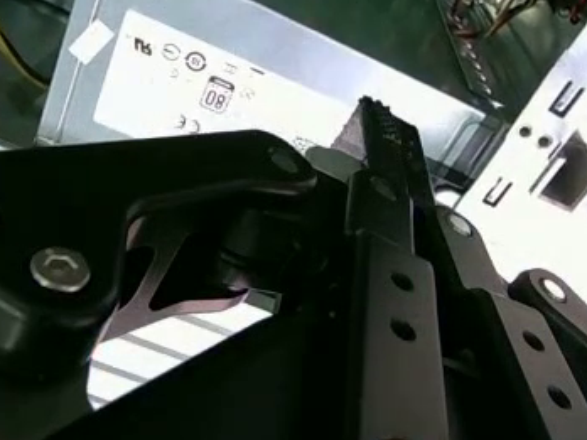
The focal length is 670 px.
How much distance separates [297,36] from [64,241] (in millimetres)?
143

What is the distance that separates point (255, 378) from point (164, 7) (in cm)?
15.4

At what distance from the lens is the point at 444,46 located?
0.836 feet

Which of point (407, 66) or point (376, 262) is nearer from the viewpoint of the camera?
point (376, 262)

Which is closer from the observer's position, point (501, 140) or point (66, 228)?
point (66, 228)

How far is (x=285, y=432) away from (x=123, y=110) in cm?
17.1

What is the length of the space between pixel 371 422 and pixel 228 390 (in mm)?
18

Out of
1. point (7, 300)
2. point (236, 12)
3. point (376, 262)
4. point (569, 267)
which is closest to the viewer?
point (7, 300)

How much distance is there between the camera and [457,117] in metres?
0.217

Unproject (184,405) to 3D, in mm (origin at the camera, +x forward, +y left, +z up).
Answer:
(74, 12, -20)

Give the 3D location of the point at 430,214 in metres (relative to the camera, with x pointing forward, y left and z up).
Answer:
(0.126, -0.026, 0.001)

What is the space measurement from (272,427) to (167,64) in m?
0.162

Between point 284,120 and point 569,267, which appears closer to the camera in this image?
point 284,120

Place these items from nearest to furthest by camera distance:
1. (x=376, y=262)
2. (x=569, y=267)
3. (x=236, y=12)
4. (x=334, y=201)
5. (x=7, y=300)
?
1. (x=7, y=300)
2. (x=376, y=262)
3. (x=334, y=201)
4. (x=236, y=12)
5. (x=569, y=267)

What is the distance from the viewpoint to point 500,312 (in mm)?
96

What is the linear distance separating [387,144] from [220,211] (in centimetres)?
5.1

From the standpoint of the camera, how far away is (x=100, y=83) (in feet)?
0.724

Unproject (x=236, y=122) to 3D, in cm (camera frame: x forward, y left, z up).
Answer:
(22.5, 1.9, 3.3)

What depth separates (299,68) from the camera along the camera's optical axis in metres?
0.212

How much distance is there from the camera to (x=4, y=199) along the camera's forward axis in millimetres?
83

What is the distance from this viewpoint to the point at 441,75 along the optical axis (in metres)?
0.227

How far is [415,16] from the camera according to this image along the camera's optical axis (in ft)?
0.899

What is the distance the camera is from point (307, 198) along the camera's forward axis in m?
0.116
